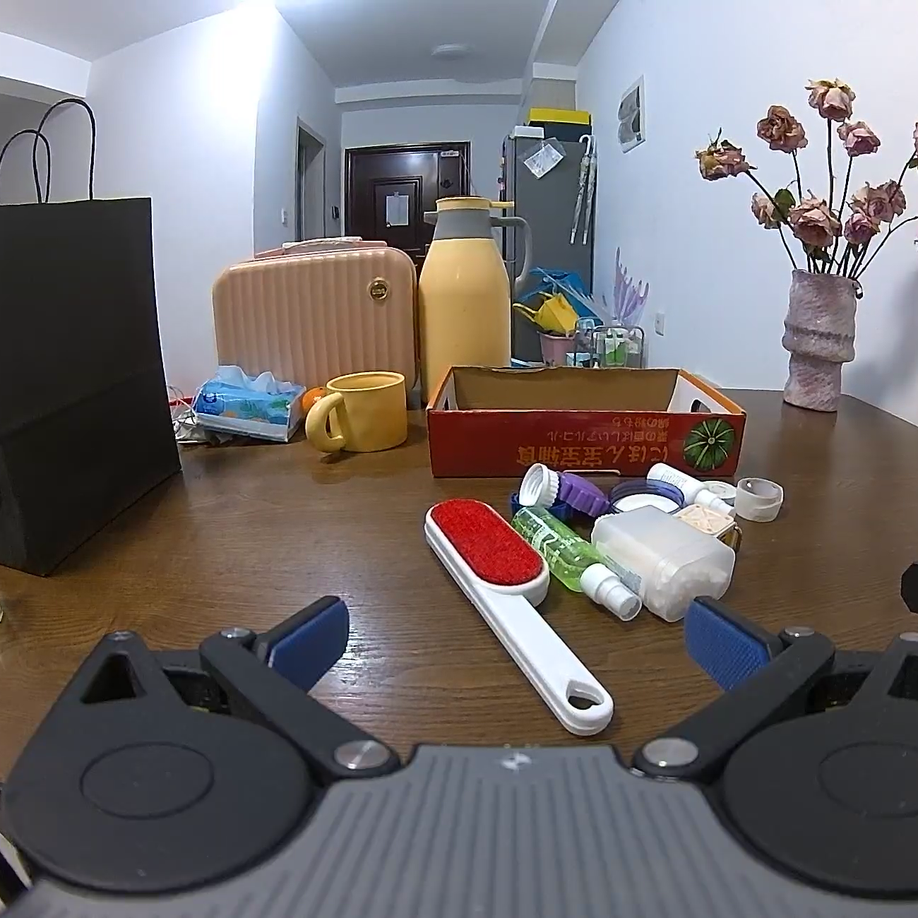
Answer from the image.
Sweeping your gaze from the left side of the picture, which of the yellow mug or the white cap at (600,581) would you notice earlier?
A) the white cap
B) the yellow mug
B)
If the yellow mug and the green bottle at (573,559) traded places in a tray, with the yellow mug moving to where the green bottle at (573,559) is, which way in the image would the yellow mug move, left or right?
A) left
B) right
B)
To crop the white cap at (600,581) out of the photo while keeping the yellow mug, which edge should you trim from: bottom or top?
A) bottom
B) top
A)
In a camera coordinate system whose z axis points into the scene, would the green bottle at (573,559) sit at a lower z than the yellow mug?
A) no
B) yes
B)
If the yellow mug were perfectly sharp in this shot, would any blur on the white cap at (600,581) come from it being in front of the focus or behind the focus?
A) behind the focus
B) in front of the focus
B)
